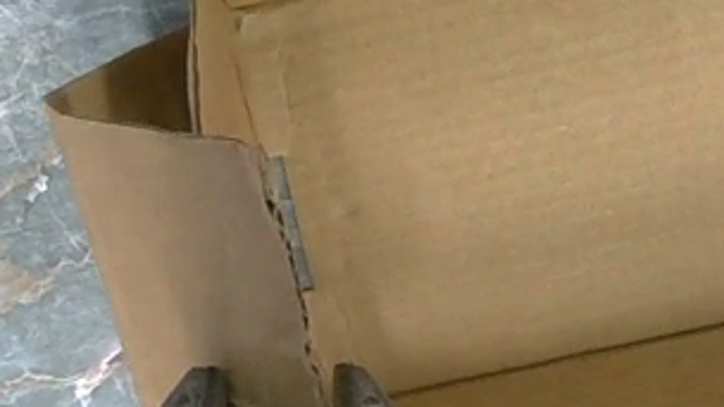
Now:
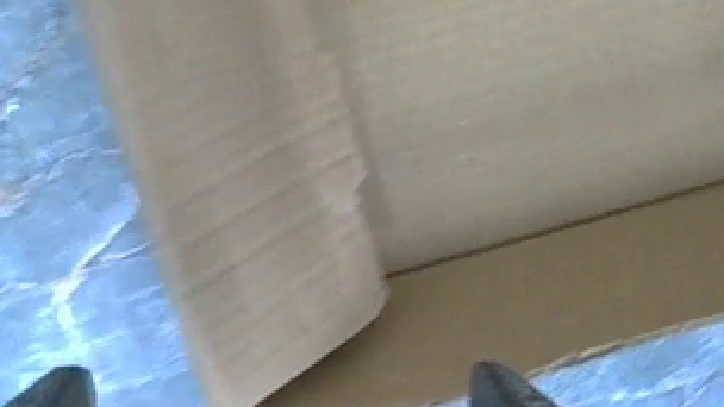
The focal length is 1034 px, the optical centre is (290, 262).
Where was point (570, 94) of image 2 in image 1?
[670, 215]
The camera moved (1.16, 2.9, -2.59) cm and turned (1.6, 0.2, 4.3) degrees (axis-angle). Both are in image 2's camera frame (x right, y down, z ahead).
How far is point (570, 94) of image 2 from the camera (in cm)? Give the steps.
Match in image 1: (670, 215)
Lens distortion: small
Without the rotation = (670, 215) rotated by (-1.6, -0.2, -4.3) degrees = (662, 216)
Parallax in y = 216 - 94 = 122 px
Pixels from centre = 216 - 262 = -46 px
Depth = (focal length * move down - pixels from centre * move ahead) / parallax = (1034 * 2.9 - (-46) * (-2.59)) / 122 = (2998.6 - 119.14) / 122 = 2879.46 / 122 = 23.6 cm
